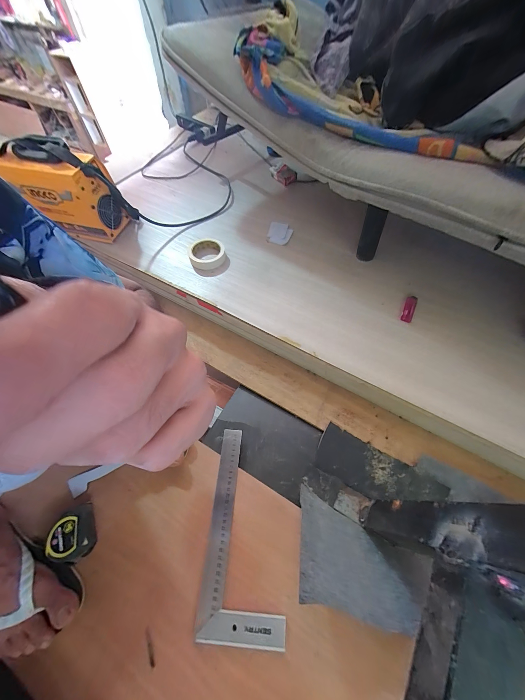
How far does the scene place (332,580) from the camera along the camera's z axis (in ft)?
1.19

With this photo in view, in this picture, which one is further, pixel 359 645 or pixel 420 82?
pixel 420 82

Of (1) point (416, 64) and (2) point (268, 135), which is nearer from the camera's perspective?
(1) point (416, 64)

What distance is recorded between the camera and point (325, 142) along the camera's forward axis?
1.756 feet

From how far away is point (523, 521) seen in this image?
192mm

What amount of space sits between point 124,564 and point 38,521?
18.6 cm

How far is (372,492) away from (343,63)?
908mm

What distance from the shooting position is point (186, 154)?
38.53 inches

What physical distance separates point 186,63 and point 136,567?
1.05m

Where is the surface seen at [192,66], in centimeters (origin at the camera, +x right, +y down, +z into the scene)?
(-16.7, -67.6, 58.8)

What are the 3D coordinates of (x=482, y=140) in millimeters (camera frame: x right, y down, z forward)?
(419, -398, 470)

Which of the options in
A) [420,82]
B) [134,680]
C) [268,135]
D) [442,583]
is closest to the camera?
[442,583]

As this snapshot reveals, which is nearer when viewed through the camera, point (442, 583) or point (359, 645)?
point (442, 583)

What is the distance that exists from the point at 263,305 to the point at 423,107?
0.50 metres

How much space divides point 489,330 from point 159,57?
1696 mm

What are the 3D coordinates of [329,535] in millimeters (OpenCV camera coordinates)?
(113, 314, 417)

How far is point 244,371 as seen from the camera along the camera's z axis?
0.61m

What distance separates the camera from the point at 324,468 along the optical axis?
19.70 inches

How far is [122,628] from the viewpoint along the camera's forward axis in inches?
14.99

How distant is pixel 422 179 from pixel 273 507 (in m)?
0.66

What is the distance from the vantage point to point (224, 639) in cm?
36.5

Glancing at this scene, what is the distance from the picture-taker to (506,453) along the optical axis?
447mm

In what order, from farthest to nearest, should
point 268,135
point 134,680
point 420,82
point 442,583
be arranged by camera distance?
point 268,135 > point 420,82 > point 134,680 > point 442,583
